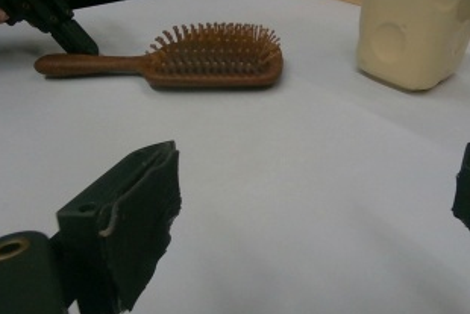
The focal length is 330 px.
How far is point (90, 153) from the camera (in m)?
0.235
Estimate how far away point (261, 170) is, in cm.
22.0
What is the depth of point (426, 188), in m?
0.206
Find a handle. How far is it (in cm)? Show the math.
Location: (56, 64)
Endpoints: (35, 65), (141, 65)
Apparent size = 141 - 35 = 106 px
Real size ≈ 10.2 cm
Distance = focal length · real size / apparent size = 330 · 10.2 / 106 = 31.8 cm
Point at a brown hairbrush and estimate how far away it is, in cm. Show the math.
Location: (216, 53)
Endpoints: (38, 59), (280, 53)
Apparent size = √((280 - 38)² + (59 - 53)²) = 242 px
Real size ≈ 23.5 cm
Distance = focal length · real size / apparent size = 330 · 23.5 / 242 = 32.0 cm
